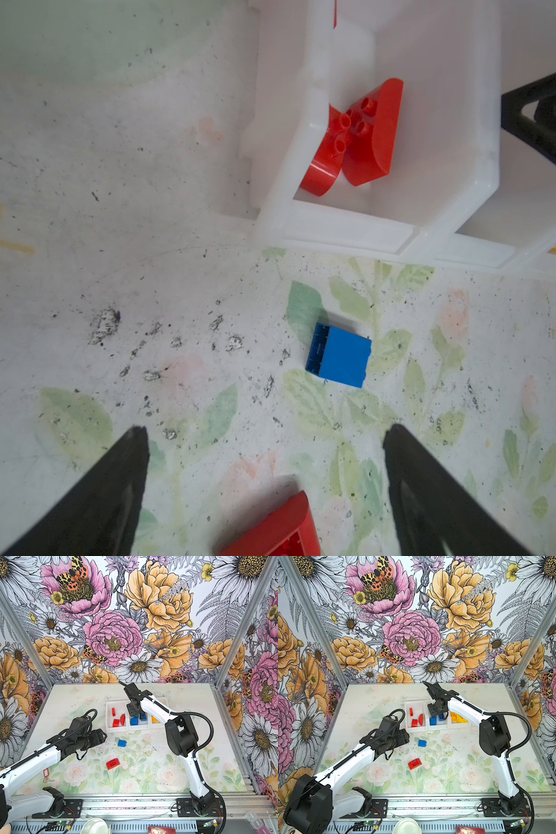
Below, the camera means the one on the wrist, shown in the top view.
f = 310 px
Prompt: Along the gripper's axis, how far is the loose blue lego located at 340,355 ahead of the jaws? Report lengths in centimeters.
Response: 9.3 cm

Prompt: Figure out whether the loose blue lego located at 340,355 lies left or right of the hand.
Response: right

